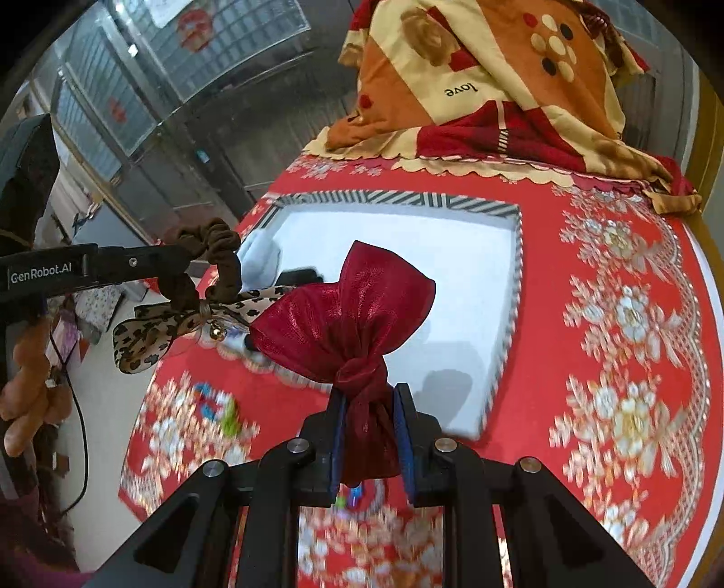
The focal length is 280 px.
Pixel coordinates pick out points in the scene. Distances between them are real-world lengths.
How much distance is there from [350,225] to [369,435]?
287 mm

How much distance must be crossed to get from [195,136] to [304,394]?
120.7 centimetres

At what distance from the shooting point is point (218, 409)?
0.260 metres

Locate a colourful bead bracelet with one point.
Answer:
(217, 409)

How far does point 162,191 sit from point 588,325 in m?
1.902

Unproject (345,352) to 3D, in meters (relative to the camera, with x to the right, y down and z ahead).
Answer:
(-0.008, 0.013, 0.114)

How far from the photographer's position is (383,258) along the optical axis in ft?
0.410

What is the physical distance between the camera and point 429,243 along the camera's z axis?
0.945ft

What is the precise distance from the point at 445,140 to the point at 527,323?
314mm

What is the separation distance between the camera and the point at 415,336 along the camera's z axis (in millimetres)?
241

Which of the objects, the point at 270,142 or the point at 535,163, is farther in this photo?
the point at 270,142

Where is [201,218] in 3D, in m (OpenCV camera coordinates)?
(-0.943, -0.592, 1.332)

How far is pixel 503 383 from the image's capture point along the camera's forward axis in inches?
7.96

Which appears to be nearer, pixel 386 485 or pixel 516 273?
pixel 386 485

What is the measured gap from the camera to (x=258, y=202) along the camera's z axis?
0.432 meters

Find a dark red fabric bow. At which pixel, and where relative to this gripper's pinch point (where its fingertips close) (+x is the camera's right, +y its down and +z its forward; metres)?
[348, 316], offset (-0.008, -0.038, -0.014)

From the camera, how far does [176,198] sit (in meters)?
1.225

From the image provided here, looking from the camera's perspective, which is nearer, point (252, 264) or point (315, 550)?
point (315, 550)

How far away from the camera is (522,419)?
0.601ft
